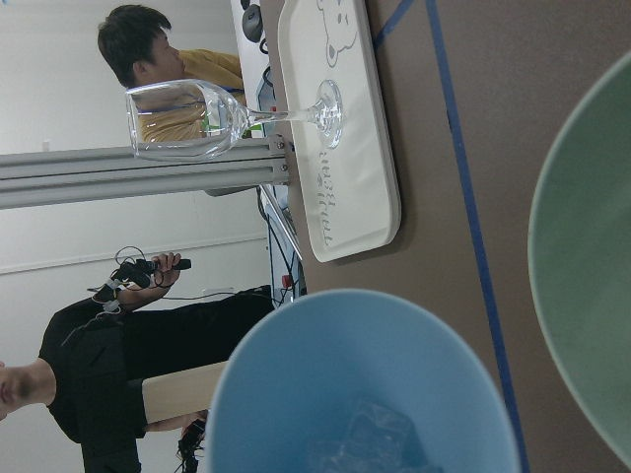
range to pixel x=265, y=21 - 675mm
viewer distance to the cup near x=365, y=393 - 176mm
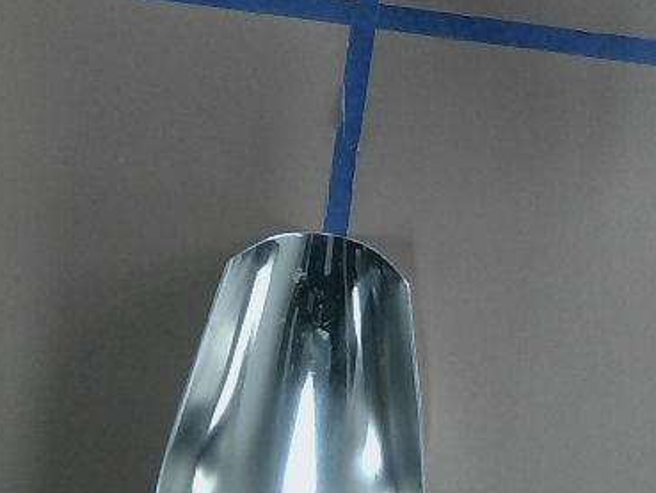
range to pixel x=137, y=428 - 343mm
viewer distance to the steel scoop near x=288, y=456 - 315mm
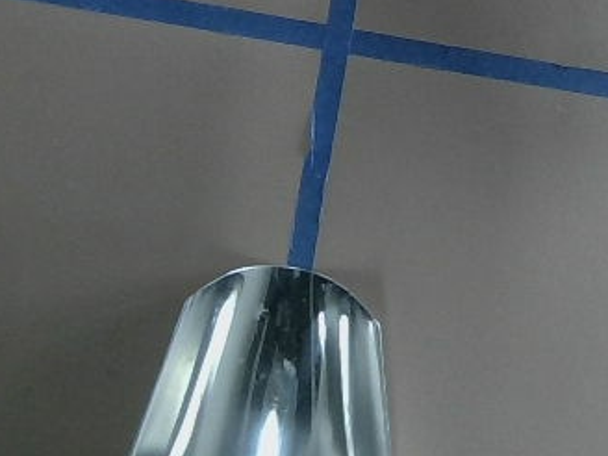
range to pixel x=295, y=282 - 324mm
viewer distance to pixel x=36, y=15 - 327mm
